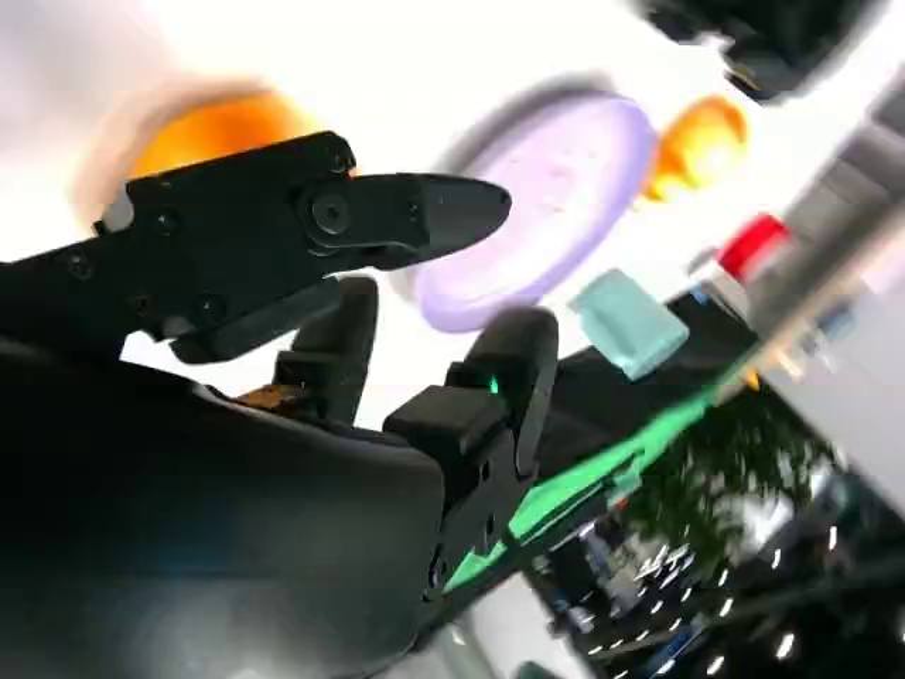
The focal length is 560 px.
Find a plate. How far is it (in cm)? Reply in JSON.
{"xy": [552, 198], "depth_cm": 40.4}
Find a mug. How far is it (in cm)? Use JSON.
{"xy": [622, 326], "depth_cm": 56.3}
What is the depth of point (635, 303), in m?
0.57
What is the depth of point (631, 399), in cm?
103.1
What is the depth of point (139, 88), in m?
0.19
